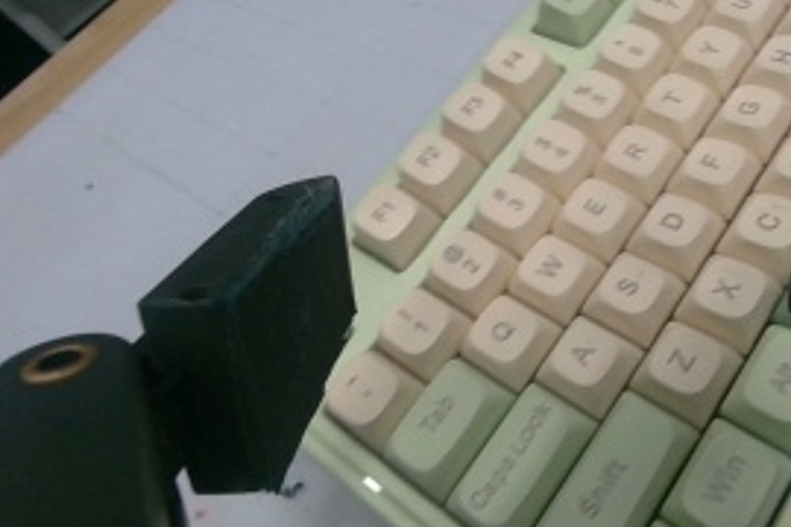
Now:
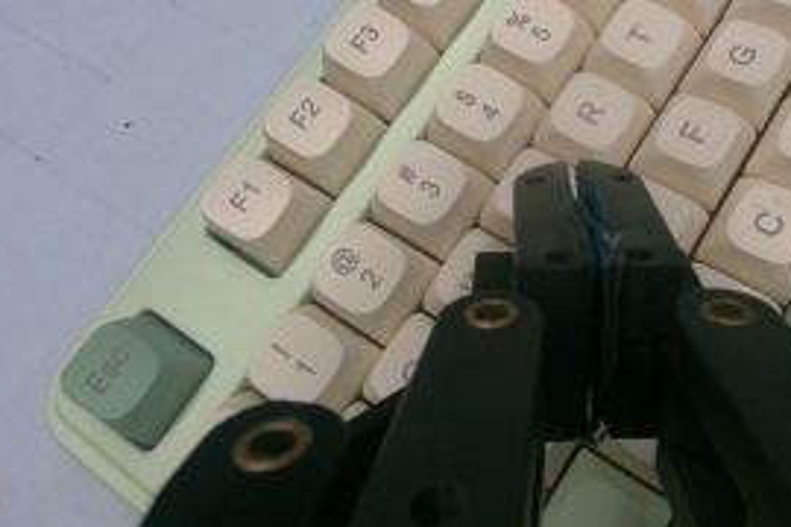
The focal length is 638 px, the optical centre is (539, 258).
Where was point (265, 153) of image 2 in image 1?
[398, 184]
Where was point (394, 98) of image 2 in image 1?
[492, 145]
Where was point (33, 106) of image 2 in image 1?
[217, 176]
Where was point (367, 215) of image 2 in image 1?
[470, 225]
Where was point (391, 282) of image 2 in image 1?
[484, 269]
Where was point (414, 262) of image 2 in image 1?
[502, 258]
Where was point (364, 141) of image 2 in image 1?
[469, 176]
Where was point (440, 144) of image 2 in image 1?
[525, 175]
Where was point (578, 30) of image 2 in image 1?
[627, 96]
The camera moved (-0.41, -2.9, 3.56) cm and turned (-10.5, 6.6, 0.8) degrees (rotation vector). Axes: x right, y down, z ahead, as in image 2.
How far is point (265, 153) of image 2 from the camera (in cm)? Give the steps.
In image 1: (398, 184)
Lens distortion: small
Without the rotation = (398, 184) rotated by (10.5, -6.6, -0.8) degrees = (309, 59)
Shift in y = 59 - 153 = -94 px
Pixels from centre = 59 - 258 = -199 px
Depth = (focal length · move down - pixels from centre · move ahead) / shift = (638 · (-2.9) - (-199) · 3.56) / (-94) = (-1850.2 - (-708.44)) / (-94) = -1141.76 / (-94) = 12.1 cm
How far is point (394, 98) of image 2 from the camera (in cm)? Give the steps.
In image 1: (492, 145)
Lens distortion: small
Without the rotation = (492, 145) rotated by (10.5, -6.6, -0.8) degrees = (410, 17)
Shift in y = 17 - 98 = -81 px
Pixels from centre = 17 - 258 = -241 px
Depth = (focal length · move down - pixels from centre · move ahead) / shift = (638 · (-2.9) - (-241) · 3.56) / (-81) = (-1850.2 - (-857.96)) / (-81) = -992.24 / (-81) = 12.2 cm
